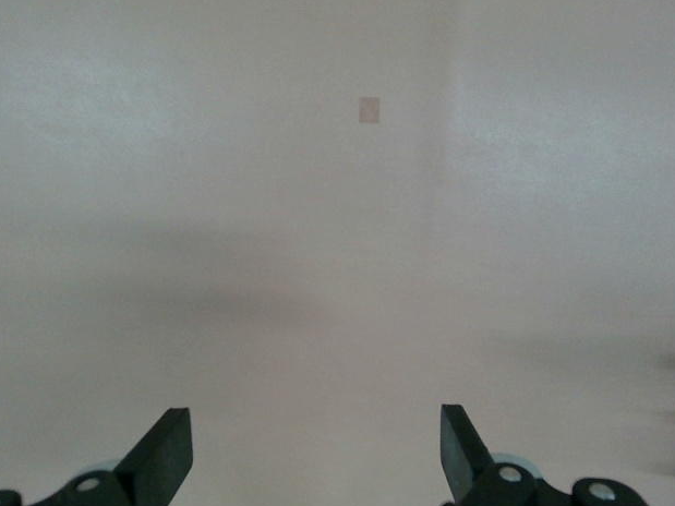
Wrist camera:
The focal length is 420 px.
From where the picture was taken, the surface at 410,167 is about 0.516 m away.
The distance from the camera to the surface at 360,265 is 0.538 m.
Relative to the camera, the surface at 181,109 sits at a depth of 0.517 m.
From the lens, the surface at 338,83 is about 0.504 m away.
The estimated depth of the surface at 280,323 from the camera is 0.555 m.
